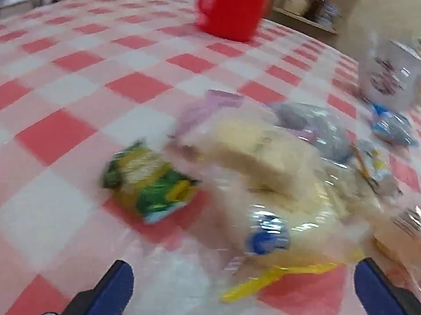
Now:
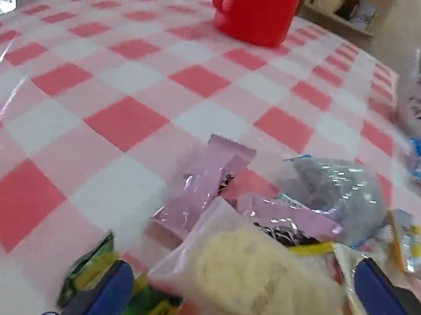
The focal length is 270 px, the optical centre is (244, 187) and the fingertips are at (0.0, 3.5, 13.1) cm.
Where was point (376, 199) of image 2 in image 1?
[341, 136]
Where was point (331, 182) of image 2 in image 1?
[301, 117]
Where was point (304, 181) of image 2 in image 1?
[281, 119]
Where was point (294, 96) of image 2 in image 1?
[268, 75]
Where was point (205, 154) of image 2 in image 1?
[204, 98]
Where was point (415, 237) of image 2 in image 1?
[377, 157]
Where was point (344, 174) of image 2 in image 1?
[311, 113]
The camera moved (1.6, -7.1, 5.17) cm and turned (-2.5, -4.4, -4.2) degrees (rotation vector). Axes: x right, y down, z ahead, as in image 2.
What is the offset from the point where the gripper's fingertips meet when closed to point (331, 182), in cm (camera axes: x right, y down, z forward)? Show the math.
In image 1: (301, 117)
Lens distortion: small
With the camera's turn undone = (301, 117) rotated by (2.5, 4.4, 4.2) degrees = (330, 108)
Disparity in y = 108 − 182 = -74 px
Pixels from centre = 108 − 187 = -79 px
Depth = (focal length × move down − pixels from centre × move ahead) / disparity = (270 × (-7.1) − (-79) × 5.17) / (-74) = (-1917 − (-408.43)) / (-74) = -1508.57 / (-74) = 20.4 cm
Right of the camera ≈ 6.8 cm
Down from the camera ≈ -0.4 cm
Offset = (right, down, depth) − fingertips = (6.8, -0.4, 20.4) − (0.0, 3.5, 13.1) = (6.8, -3.9, 7.3) cm
Would closing now pinch that exact spot? no
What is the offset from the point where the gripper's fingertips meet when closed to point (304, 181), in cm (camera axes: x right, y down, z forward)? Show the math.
In image 1: (281, 119)
Lens distortion: small
With the camera's turn undone = (281, 119) rotated by (2.5, 4.4, 4.2) degrees = (308, 109)
Disparity in y = 109 − 181 = -72 px
Pixels from centre = 109 − 187 = -78 px
Depth = (focal length × move down − pixels from centre × move ahead) / disparity = (270 × (-7.1) − (-78) × 5.17) / (-72) = (-1917 − (-403.26)) / (-72) = -1513.74 / (-72) = 21.0 cm
Right of the camera = (x − centre x) × depth / focal length = (304 − 244) × 21.0 / 270 = 4.7 cm
Down from the camera = (y − centre y) × depth / focal length = (181 − 187) × 21.0 / 270 = -0.5 cm
Offset = (right, down, depth) − fingertips = (4.7, -0.5, 21.0) − (0.0, 3.5, 13.1) = (4.7, -4.0, 7.9) cm
Would closing now pinch that exact spot? no
